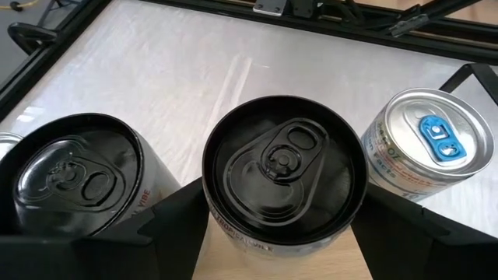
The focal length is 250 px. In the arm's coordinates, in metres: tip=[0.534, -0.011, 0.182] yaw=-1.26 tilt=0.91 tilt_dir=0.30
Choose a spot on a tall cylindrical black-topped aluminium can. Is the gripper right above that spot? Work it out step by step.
Tall cylindrical black-topped aluminium can: at (284, 175)
Spot straight below the gripper: (274, 186)
Gap right in the picture ~ 0.001 m
Gap up in the picture ~ -0.006 m (measured in the arm's xy plane; from this camera angle, the point appears above the landing spot)
Picture right, in the arm's axes = (cos(yaw), sin(yaw)) = (cos(-1.26), sin(-1.26)) = (0.306, -0.952)
Picture up, in the arm's axes = (-sin(yaw), cos(yaw)) = (0.952, 0.306)
Move = gap right * picture right + gap up * picture up = 0.001 * (0.306, -0.952) + (-0.006) * (0.952, 0.306) = (-0.005, -0.003) m
Goal = tip + move = (0.534, -0.011) + (-0.005, -0.003) = (0.529, -0.014) m
Length of the move = sqrt((-0.005)**2 + (-0.003)**2) = 0.006 m
Lined up (within 0.02 m)? 0.006 < 0.02, so yes
